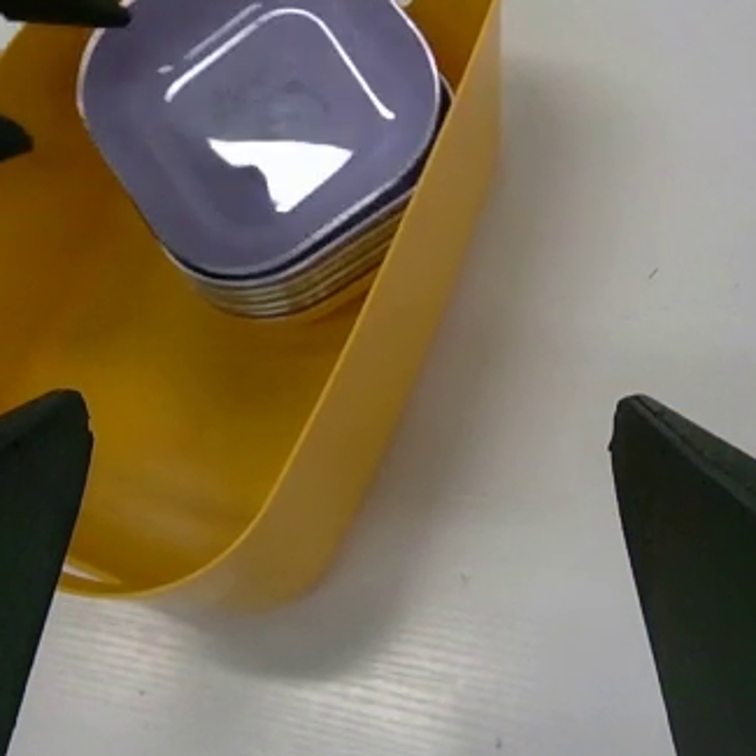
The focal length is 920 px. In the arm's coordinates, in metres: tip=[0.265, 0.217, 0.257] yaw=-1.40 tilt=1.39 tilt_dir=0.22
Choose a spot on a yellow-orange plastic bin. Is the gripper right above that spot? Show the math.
Yellow-orange plastic bin: at (22, 282)
Where the gripper would land: (522, 650)
Error right in the picture ≈ -0.218 m
Error up in the picture ≈ 0.163 m
Picture right, in the arm's axes = (cos(yaw), sin(yaw)) = (cos(-1.40), sin(-1.40)) = (0.170, -0.985)
Picture up, in the arm's axes = (-sin(yaw), cos(yaw)) = (0.985, 0.170)
Move = error right × picture right + error up × picture up = -0.218 × (0.170, -0.985) + 0.163 × (0.985, 0.170) = (0.123, 0.242) m
Target = tip + move = (0.265, 0.217) + (0.123, 0.242) = (0.388, 0.459) m
Length of the move = √(0.123² + 0.242²) = 0.271 m
Lined up (within 0.02 m)? 0.271 ≥ 0.02, so no
